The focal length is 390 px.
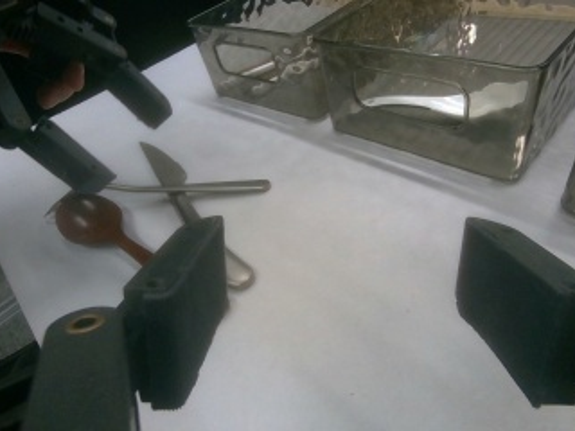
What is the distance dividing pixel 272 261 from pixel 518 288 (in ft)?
0.574

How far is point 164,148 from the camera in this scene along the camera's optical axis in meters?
0.369

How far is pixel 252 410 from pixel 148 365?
4.95 inches

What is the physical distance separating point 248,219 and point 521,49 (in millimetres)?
298

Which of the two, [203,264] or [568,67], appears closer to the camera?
[203,264]

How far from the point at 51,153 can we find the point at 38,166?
24.4cm

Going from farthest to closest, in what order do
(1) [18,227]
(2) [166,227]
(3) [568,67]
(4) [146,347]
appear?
(1) [18,227]
(2) [166,227]
(3) [568,67]
(4) [146,347]

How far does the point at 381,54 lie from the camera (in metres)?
0.240

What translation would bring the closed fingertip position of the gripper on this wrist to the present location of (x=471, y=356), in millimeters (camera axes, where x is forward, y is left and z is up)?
(60, -69, -55)

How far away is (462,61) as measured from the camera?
0.671ft

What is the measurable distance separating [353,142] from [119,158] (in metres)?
0.221

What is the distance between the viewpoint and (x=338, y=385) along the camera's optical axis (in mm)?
177

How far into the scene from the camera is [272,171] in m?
0.304

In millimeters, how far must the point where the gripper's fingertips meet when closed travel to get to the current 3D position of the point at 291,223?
148

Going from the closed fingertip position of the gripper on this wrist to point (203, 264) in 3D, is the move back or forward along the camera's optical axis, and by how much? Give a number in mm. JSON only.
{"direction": "back", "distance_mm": 26}

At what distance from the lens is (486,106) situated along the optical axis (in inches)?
8.36

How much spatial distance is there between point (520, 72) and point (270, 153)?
187 mm

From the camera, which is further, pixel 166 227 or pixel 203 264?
pixel 166 227

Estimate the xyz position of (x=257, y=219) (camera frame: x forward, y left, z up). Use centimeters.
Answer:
(26.9, 2.0, -0.3)

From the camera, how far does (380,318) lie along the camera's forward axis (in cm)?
19.5

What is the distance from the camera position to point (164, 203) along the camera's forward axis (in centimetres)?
30.7

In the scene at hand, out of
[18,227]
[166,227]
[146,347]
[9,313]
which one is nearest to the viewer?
[146,347]

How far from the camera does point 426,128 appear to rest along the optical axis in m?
0.251

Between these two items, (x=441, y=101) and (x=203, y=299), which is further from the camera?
(x=441, y=101)

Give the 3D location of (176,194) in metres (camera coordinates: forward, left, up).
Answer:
(0.307, 0.085, 0.016)

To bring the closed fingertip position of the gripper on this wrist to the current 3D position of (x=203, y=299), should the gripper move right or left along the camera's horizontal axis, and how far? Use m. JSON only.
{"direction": "left", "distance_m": 0.032}

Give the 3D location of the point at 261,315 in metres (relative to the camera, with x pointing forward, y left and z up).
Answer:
(0.215, 0.014, -0.055)
